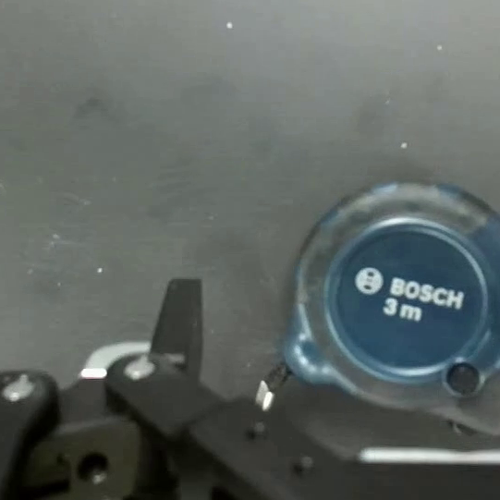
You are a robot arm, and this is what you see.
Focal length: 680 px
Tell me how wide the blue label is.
roughly 39mm

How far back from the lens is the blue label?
roughly 171mm

